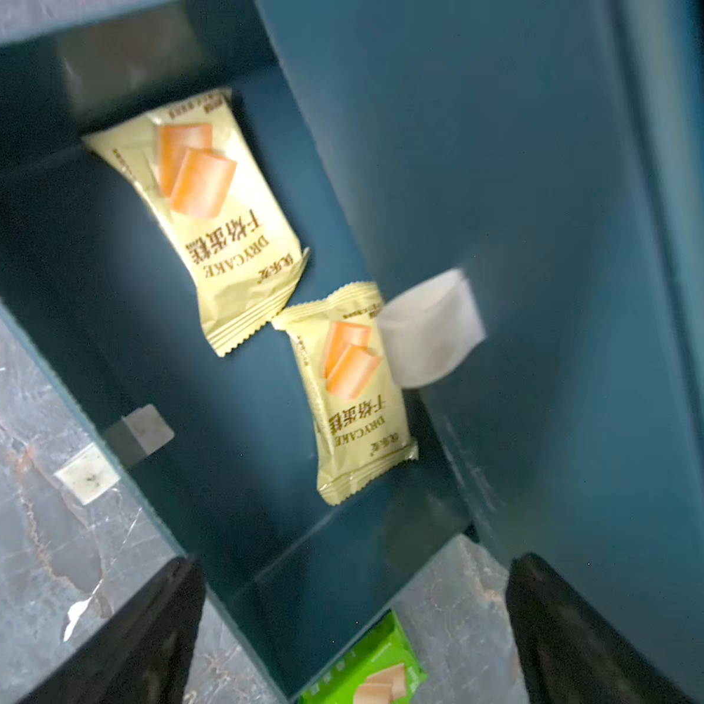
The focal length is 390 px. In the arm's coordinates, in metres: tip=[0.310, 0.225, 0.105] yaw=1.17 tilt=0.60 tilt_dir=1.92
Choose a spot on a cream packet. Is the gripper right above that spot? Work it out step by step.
Cream packet: at (177, 150)
Spot straight below the gripper: (265, 455)
Error right in the picture: about -0.035 m
Error up in the picture: about 0.116 m
Picture right, in the arm's axes = (cos(yaw), sin(yaw)) = (cos(1.17), sin(1.17)) = (0.390, 0.921)
Picture up, in the arm's axes = (-sin(yaw), cos(yaw)) = (-0.921, 0.390)
Move = error right * picture right + error up * picture up = -0.035 * (0.390, 0.921) + 0.116 * (-0.921, 0.390) = (-0.120, 0.013) m
Target = tip + move = (0.310, 0.225) + (-0.120, 0.013) = (0.190, 0.238) m
Distance to move = sqrt((-0.120)^2 + 0.013^2) = 0.121 m
Lined up (within 0.02 m)? 0.121 >= 0.02, so no
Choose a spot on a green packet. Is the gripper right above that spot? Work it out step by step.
Green packet: at (381, 651)
Spot straight below the gripper: (265, 455)
Error right in the picture: about 0.056 m
Error up in the picture: about -0.102 m
Picture right, in the arm's axes = (cos(yaw), sin(yaw)) = (cos(1.17), sin(1.17)) = (0.390, 0.921)
Picture up, in the arm's axes = (-sin(yaw), cos(yaw)) = (-0.921, 0.390)
Move = error right * picture right + error up * picture up = 0.056 * (0.390, 0.921) + (-0.102) * (-0.921, 0.390) = (0.116, 0.012) m
Target = tip + move = (0.310, 0.225) + (0.116, 0.012) = (0.426, 0.237) m
Distance to move = sqrt(0.116^2 + 0.012^2) = 0.117 m
Lined up (within 0.02 m)? 0.117 >= 0.02, so no
